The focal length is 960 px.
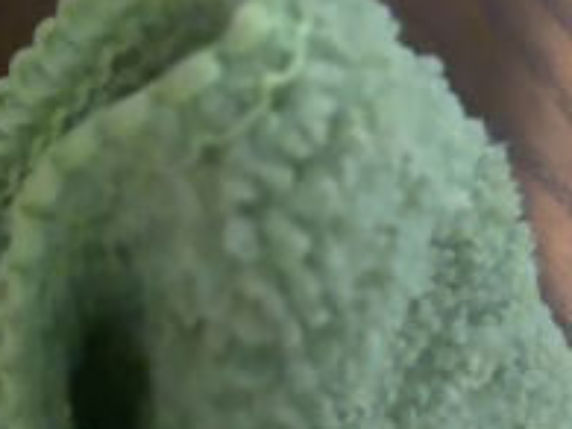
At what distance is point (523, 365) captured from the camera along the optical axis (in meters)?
0.092

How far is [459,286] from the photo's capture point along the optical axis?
0.262 feet

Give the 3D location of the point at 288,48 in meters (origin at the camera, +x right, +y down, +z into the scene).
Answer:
(0.000, -0.010, 0.063)

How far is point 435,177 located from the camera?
0.241 feet

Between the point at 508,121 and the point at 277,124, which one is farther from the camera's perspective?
the point at 508,121

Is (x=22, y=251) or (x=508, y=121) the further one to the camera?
(x=508, y=121)

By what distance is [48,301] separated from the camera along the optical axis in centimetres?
6.2

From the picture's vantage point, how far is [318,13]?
6.4 cm

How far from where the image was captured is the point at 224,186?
6.3 cm

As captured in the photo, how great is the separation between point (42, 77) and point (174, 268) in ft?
0.050

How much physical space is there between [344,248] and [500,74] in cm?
4.3

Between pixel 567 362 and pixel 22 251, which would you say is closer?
pixel 22 251

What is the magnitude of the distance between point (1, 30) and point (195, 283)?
2.2 centimetres

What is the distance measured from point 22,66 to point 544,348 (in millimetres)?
58

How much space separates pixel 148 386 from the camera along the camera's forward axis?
0.067 meters

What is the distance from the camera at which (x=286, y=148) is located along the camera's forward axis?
0.210 feet

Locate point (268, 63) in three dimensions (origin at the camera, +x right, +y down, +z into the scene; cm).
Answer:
(-0.1, -0.9, 6.2)

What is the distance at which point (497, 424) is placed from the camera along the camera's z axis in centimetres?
9.3

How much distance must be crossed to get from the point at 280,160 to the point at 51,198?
1.5 centimetres

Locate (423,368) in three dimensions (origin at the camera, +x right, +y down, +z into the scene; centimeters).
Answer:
(1.1, 1.3, 8.0)
